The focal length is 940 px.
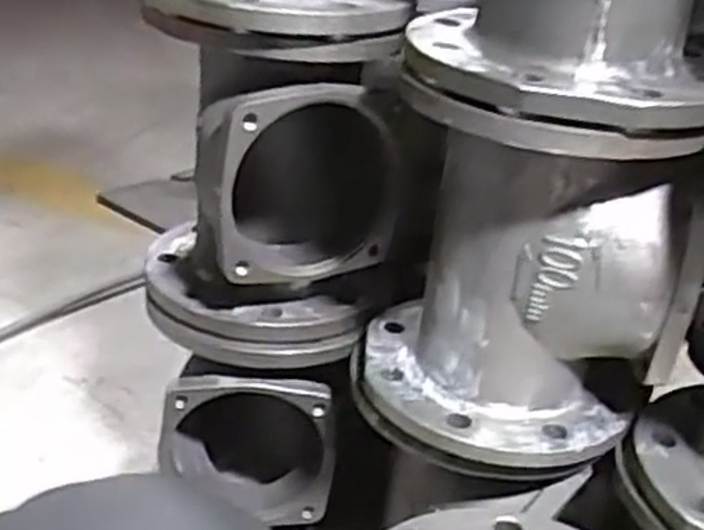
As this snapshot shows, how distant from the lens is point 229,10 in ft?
2.00

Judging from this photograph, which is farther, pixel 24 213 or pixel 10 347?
pixel 24 213

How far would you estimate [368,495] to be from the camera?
850 millimetres

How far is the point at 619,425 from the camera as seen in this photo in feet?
2.15

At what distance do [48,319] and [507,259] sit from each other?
0.77 m

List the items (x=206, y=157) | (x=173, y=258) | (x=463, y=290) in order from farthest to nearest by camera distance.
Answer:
(x=173, y=258) > (x=206, y=157) > (x=463, y=290)

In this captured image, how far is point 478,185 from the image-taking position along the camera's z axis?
60.8 cm

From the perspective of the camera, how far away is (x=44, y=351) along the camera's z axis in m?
1.12

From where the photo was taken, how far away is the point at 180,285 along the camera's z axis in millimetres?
771

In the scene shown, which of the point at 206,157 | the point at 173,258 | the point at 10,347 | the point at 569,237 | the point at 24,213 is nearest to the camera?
the point at 569,237

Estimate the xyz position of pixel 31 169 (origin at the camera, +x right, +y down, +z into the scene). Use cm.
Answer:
(-55.9, -16.5, 165.1)

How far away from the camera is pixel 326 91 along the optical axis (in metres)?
0.66

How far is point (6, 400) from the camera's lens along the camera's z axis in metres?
1.02

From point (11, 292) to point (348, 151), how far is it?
685 millimetres

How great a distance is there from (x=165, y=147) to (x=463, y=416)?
3.671 ft

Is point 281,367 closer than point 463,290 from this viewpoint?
No

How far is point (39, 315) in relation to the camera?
1205 mm

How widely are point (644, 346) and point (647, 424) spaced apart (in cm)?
7.7

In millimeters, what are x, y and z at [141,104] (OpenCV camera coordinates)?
(-453, -346, 2039)

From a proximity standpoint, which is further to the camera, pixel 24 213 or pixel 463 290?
pixel 24 213

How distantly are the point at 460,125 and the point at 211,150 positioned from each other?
0.781ft

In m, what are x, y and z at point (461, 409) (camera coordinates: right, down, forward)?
(0.078, 0.103, 0.664)

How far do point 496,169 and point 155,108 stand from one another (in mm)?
1471
